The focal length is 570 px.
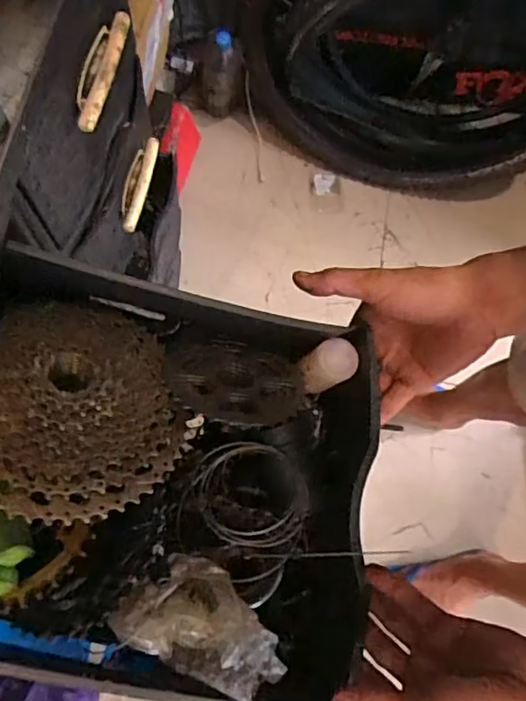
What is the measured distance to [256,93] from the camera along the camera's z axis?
122.7cm

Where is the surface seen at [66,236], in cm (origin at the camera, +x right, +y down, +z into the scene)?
(-21.6, -12.7, 59.6)

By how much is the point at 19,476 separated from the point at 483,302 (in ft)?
1.143

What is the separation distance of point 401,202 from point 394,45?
350 mm

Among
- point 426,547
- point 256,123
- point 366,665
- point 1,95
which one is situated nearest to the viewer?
point 1,95

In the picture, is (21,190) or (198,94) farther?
(198,94)

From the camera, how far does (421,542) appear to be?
1.181 metres

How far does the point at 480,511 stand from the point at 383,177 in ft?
2.518

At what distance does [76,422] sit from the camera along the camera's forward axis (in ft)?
1.323

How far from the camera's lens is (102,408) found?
16.34 inches

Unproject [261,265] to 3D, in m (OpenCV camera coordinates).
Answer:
(-0.007, -0.200, 1.285)

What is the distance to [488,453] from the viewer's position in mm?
1233

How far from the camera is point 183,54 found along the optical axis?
112.8cm

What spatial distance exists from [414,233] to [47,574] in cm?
116.0

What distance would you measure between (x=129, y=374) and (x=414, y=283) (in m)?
0.230

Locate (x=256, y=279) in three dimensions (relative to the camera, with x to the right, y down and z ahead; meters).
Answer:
(-0.019, -0.164, 1.261)

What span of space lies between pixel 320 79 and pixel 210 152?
30.2 centimetres

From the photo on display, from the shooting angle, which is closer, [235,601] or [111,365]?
[235,601]

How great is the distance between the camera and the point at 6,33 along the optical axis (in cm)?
38.6

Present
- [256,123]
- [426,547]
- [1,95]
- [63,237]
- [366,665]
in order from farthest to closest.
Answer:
[256,123] → [426,547] → [63,237] → [366,665] → [1,95]

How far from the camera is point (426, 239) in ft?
4.404

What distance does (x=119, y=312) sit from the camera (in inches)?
20.18

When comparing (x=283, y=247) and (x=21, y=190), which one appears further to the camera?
(x=283, y=247)
